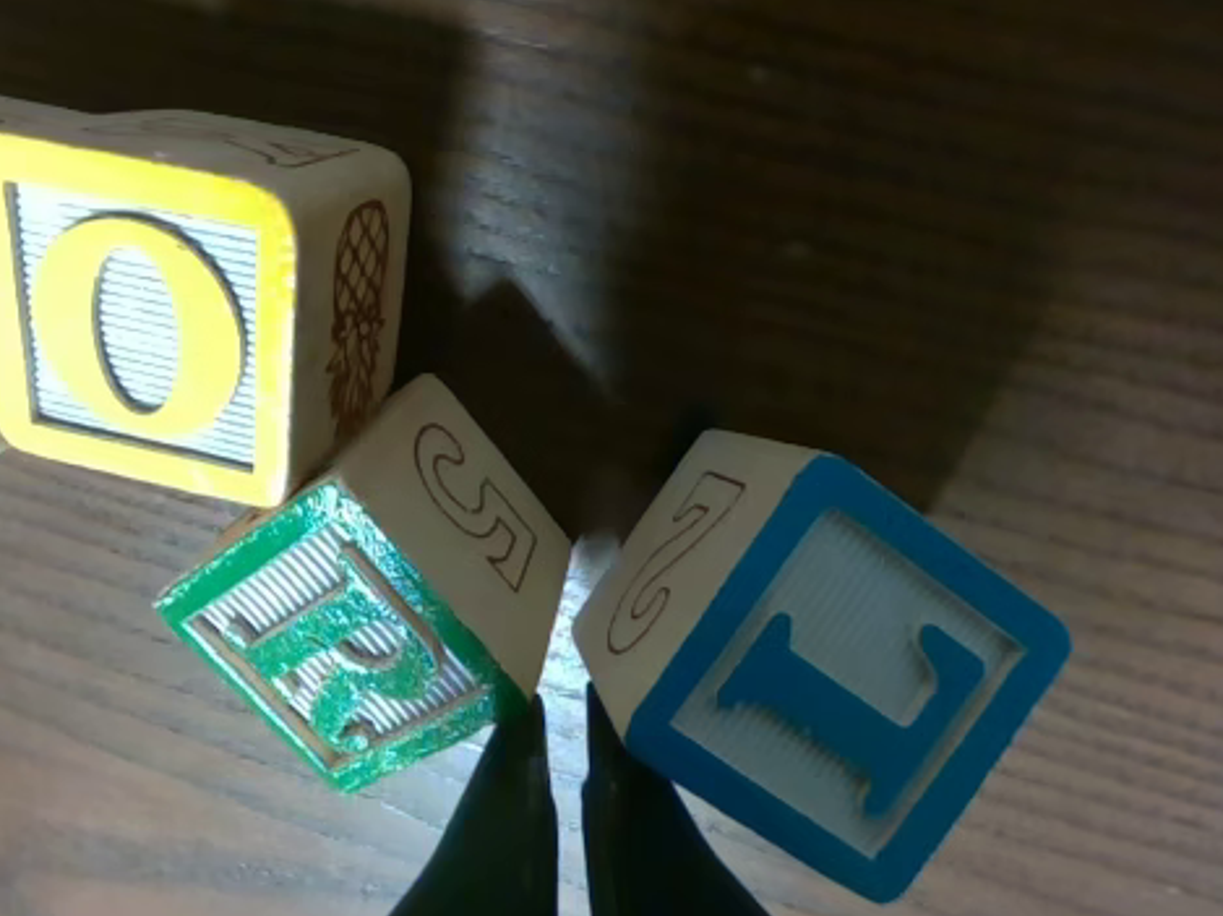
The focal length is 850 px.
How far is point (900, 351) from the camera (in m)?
0.09
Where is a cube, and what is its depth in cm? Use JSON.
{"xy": [822, 661], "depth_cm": 7.5}
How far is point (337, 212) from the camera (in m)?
0.07
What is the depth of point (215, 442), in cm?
7.7
